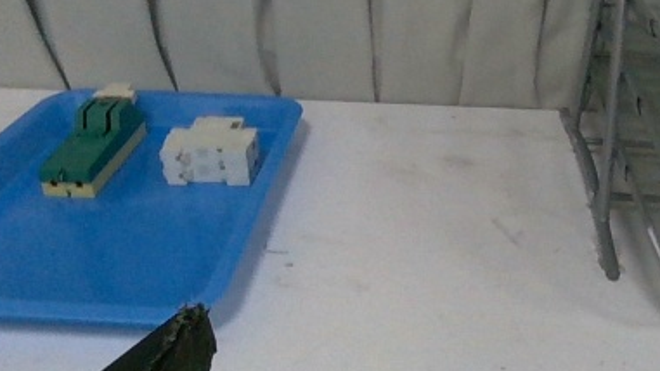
What is the longest dimension of the green terminal block?
Answer:
4.6in
Estimate how far the white blocky component @ (215, 149) lies from the green terminal block @ (111, 129) in the physical scene.
Answer:
4.3in
From this photo, how wide is the green terminal block?
Answer:
2.1in
